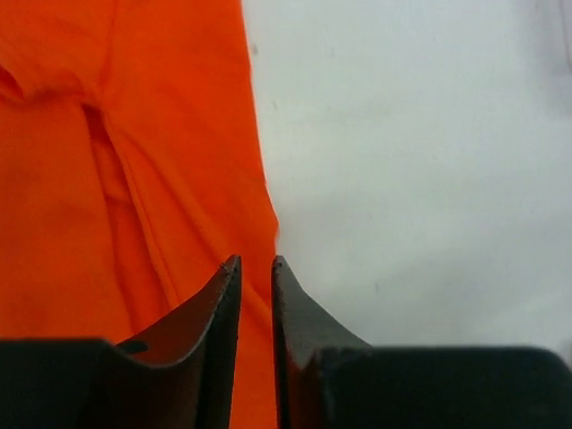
Prompt: Tell me the distance from the camera to the spot at [316, 40]. Measure in mm. Tell me briefly.
Response: 364 millimetres.

Prompt: If I'm looking through this camera, how far away is the spot at [187, 199] (mm)? Tell me briefly.
Response: Its depth is about 308 millimetres.

Prompt: The spot at [126, 146] and the spot at [191, 345]: which of them is farther from the lens? Tell me briefly.
Response: Farther: the spot at [126, 146]

Prompt: Depth estimate for the spot at [48, 66], please. Measure in mm. Tell me briefly.
Response: It's 269 millimetres away.

